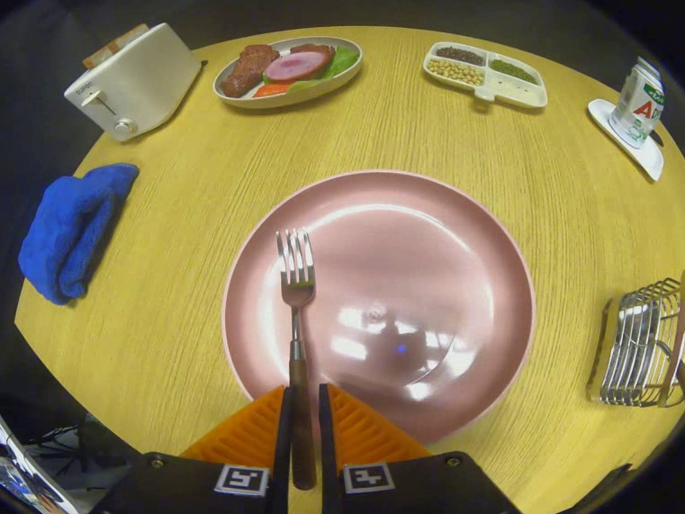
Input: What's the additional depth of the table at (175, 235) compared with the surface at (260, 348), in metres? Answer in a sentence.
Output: The table at (175, 235) is farther from the camera than the surface at (260, 348) by 0.059 metres.
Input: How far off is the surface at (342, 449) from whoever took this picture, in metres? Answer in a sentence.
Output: The camera is separated from the surface at (342, 449) by 0.083 metres.
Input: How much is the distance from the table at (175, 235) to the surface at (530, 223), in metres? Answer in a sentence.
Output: The vector from the table at (175, 235) to the surface at (530, 223) has a length of 0.309 metres.
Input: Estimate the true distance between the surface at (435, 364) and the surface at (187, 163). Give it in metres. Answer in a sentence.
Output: As the crow flies, the surface at (435, 364) to the surface at (187, 163) is 0.325 metres.
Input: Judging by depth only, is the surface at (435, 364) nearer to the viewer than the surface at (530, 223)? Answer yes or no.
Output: yes
